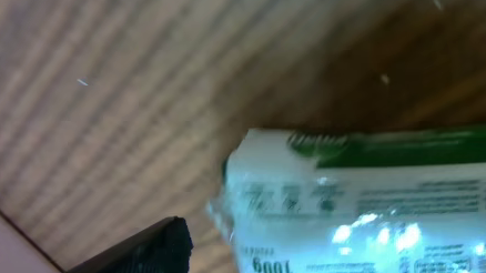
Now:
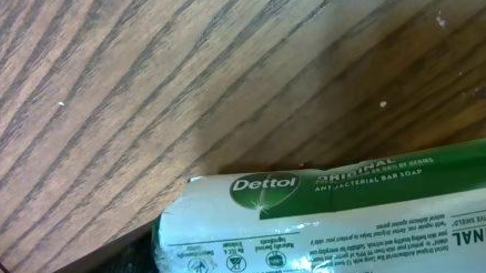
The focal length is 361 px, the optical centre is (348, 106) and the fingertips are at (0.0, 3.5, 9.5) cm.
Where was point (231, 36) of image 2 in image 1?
[244, 18]
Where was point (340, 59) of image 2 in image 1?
[345, 38]
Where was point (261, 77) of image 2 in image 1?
[272, 56]
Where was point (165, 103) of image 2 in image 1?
[184, 81]
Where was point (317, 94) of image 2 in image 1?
[325, 71]
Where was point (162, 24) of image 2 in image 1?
[180, 8]
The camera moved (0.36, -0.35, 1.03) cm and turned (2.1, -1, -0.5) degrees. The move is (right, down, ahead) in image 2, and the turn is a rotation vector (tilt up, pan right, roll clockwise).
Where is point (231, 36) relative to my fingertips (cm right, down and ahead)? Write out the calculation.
Same point in image 1: (244, 18)
Lens distortion: small
Without the rotation = (244, 18) rotated by (-2.1, 1, 0.5) degrees = (252, 31)
Parallax in x = 252 - 231 = 21 px
Pixels from centre = 252 - 348 = -96 px
Depth = (focal length * move right - pixels from centre * move ahead) / parallax = (361 * 0.36 - (-96) * 1.03) / 21 = (129.96 - (-98.88)) / 21 = 228.84 / 21 = 10.9 cm
Right of the camera = (x - centre x) * depth / focal length = (231 - 348) * 10.9 / 361 = -3.5 cm
Down from the camera = (y - centre y) * depth / focal length = (36 - 106) * 10.9 / 361 = -2.1 cm
From the fingertips = (right, down, depth) - fingertips = (-3.5, -2.1, 10.9) - (0.0, 3.5, 9.5) = (-3.5, -5.6, 1.4) cm
Would closing now pinch that exact spot? no
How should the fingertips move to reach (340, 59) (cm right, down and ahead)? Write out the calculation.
Same point in image 1: (345, 38)
Lens distortion: small
Without the rotation = (345, 38) rotated by (-2.1, 1, 0.5) degrees = (352, 52)
Parallax in x = 352 - 340 = 12 px
Pixels from centre = 352 - 348 = 4 px
Depth = (focal length * move right - pixels from centre * move ahead) / parallax = (361 * 0.36 - 4 * 1.03) / 12 = (129.96 - 4.12) / 12 = 125.84 / 12 = 10.5 cm
Right of the camera = (x - centre x) * depth / focal length = (340 - 348) * 10.5 / 361 = -0.2 cm
Down from the camera = (y - centre y) * depth / focal length = (59 - 106) * 10.5 / 361 = -1.4 cm
From the fingertips = (right, down, depth) - fingertips = (-0.2, -1.4, 10.5) - (0.0, 3.5, 9.5) = (-0.2, -4.9, 1.0) cm
Would closing now pinch that exact spot? no
